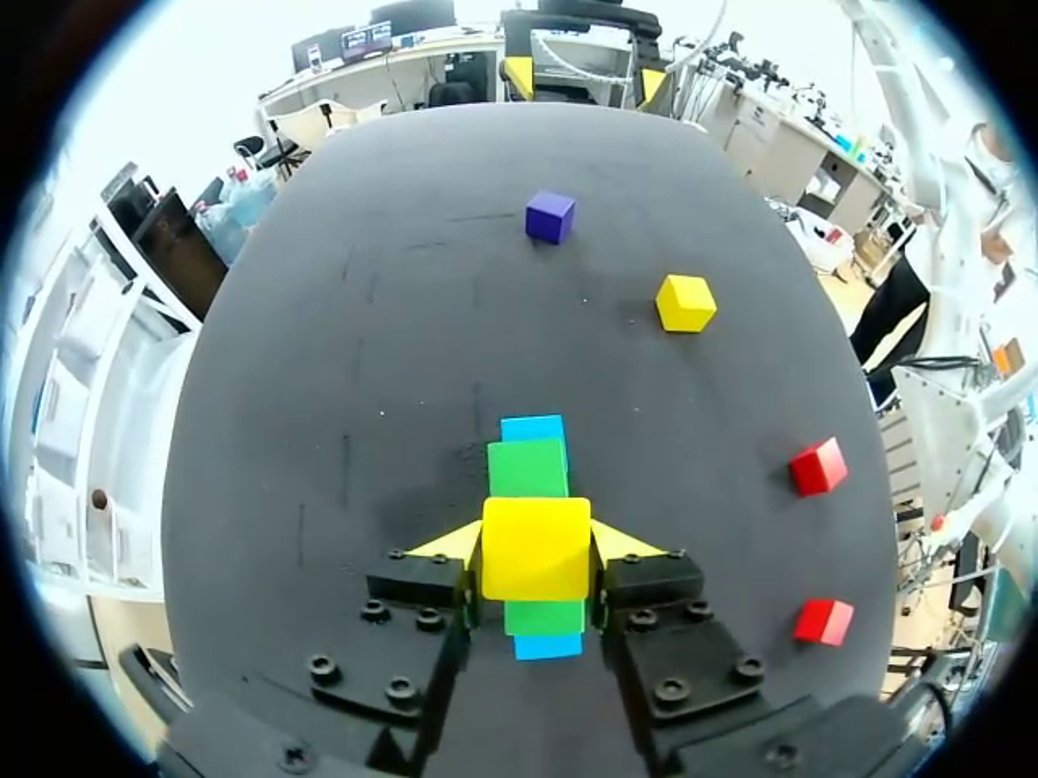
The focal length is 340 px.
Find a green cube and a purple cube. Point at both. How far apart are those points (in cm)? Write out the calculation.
Green cube: at (527, 469), depth ≈ 13.0 cm
Purple cube: at (549, 211), depth ≈ 23.6 cm
Offset in the image plane ≈ 17.2 cm
Depth offset = 23.6 − 13.0 = 10.6 cm
Total distance = √(offset in the image plane² + depth offset²) = √(17.2² + 10.6²) = 20.2 cm
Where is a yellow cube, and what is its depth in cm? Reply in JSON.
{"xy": [536, 535], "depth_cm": 8.9}
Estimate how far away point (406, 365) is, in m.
0.21
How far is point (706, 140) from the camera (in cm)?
41.4
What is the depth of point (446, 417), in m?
0.20
